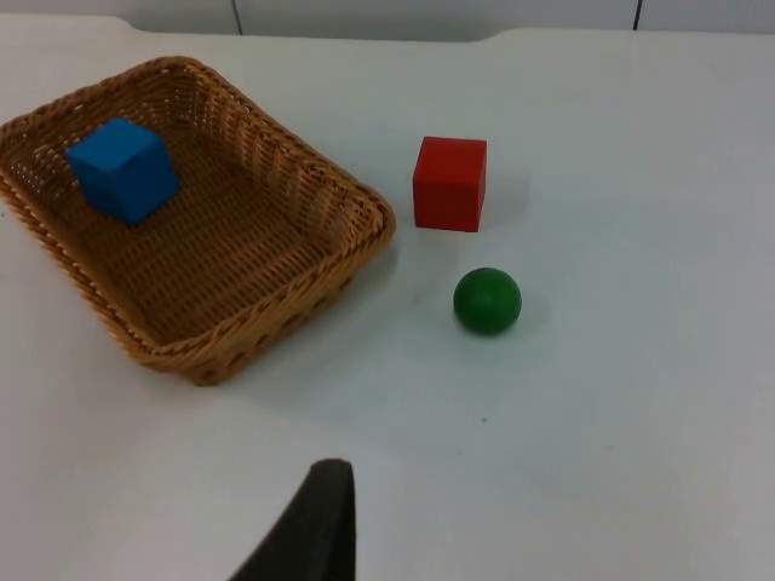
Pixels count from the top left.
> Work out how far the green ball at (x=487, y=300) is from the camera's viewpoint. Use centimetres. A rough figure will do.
Close to 46 centimetres.
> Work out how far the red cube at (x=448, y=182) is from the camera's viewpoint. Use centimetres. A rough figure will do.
Close to 51 centimetres.
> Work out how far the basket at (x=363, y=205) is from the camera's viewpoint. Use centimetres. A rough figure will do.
Close to 48 centimetres.
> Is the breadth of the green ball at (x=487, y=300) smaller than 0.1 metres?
Yes
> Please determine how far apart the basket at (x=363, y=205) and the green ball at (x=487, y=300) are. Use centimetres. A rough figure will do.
10 centimetres
